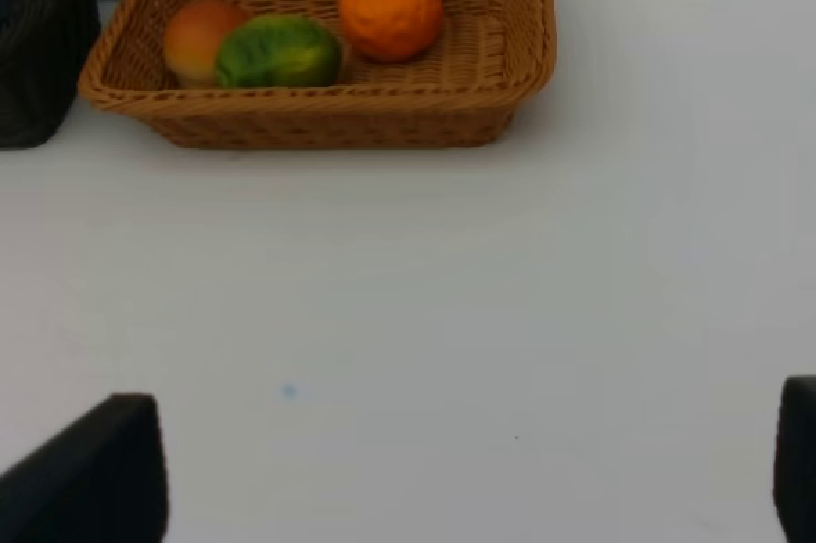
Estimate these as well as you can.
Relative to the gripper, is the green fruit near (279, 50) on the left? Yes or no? Yes
